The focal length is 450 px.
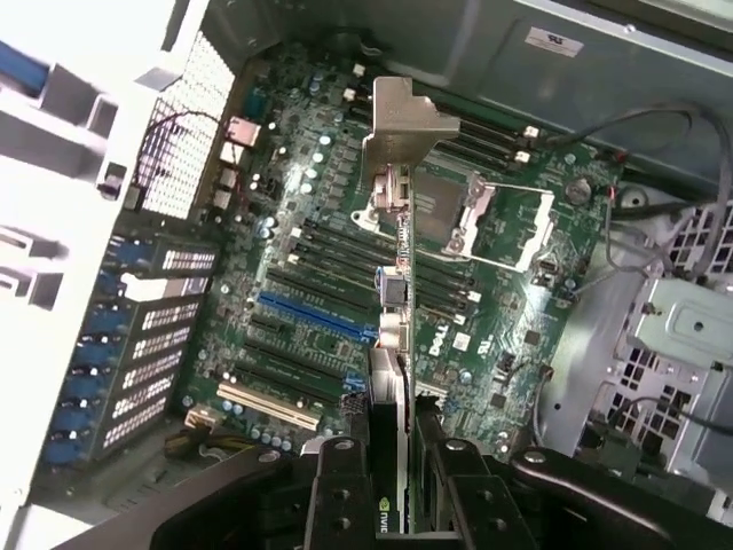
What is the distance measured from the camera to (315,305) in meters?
0.36

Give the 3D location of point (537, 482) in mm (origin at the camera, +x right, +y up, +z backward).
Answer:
(37, -43, -96)

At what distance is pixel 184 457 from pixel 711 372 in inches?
14.08

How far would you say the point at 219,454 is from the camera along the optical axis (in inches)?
12.92

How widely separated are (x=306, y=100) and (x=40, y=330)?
0.30 meters

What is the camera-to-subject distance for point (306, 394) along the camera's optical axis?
14.36 inches

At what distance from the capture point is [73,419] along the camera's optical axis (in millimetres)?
252

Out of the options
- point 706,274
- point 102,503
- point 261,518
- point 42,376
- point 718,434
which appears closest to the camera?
point 261,518

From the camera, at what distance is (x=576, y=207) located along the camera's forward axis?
0.36m

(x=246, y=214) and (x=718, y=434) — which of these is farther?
(x=246, y=214)

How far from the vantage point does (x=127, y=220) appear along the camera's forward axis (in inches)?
9.97

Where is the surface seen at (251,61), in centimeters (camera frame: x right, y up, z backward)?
(-8.6, 16.5, -33.7)

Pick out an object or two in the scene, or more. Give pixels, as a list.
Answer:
- pale tan bracket (400, 120)

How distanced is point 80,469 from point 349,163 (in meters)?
0.28

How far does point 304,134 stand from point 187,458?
26.1cm

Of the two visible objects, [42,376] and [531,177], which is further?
[531,177]

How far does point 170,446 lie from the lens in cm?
30.4

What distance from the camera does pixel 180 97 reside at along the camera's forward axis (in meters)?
0.26
